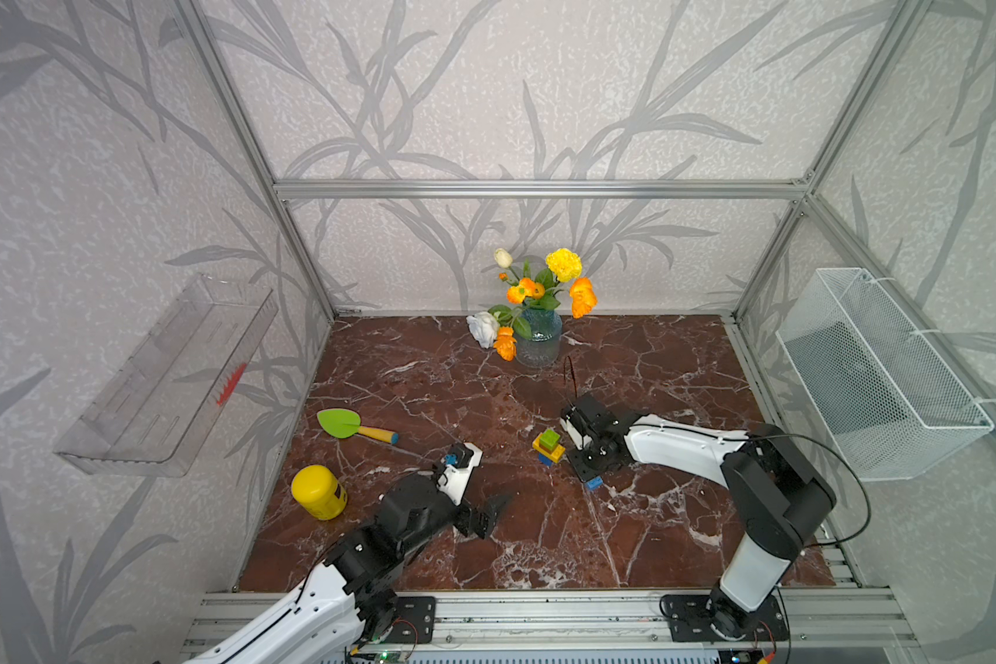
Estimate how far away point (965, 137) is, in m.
0.656
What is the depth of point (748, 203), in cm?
101.8
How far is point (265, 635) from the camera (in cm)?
48.7
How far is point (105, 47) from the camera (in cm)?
59.4
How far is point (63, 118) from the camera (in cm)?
54.1
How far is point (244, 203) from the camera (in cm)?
89.6
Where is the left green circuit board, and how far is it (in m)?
(383, 656), 0.717 m
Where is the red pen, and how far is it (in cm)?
(229, 386), 68.3 cm
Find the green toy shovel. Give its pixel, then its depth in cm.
(339, 423), 100.4 cm
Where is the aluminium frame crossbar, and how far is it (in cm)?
(279, 191), 95.0 cm
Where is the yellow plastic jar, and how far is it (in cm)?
(315, 488), 79.9 cm
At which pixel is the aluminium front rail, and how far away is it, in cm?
(839, 620), 76.7 cm
